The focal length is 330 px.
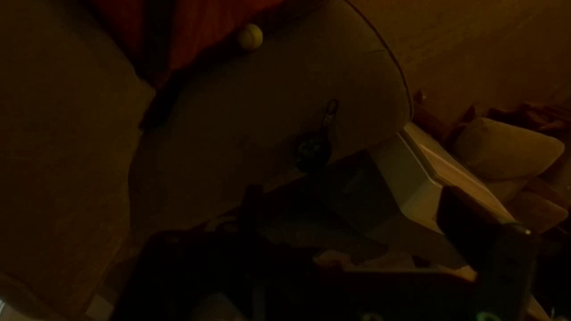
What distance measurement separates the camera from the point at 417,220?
767 mm

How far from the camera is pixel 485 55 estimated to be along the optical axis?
5.114 ft

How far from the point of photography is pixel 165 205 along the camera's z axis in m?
0.72

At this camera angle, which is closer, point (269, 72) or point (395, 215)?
point (269, 72)

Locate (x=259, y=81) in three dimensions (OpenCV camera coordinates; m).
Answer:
(-0.064, -0.177, 0.725)

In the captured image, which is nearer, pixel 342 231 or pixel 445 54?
pixel 342 231

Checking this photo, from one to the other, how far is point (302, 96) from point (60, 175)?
459 mm

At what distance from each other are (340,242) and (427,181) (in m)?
0.37

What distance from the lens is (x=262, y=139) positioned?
0.70 meters

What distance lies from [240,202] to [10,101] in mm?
453

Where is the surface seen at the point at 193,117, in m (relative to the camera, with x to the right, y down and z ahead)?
(-0.205, -0.097, 0.712)

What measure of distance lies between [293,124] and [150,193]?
0.34 metres

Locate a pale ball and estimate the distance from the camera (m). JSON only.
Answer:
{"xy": [250, 37], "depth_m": 0.764}

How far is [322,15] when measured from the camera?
31.34 inches

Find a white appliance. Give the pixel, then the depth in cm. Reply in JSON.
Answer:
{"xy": [410, 179], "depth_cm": 79.9}

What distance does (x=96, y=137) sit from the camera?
1.852 ft

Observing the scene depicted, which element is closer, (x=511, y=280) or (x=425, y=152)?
(x=511, y=280)

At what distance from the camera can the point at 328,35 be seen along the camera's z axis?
751mm

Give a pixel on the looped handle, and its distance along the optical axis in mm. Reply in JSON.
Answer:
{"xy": [331, 109], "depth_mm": 701}

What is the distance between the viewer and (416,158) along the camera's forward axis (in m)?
0.82
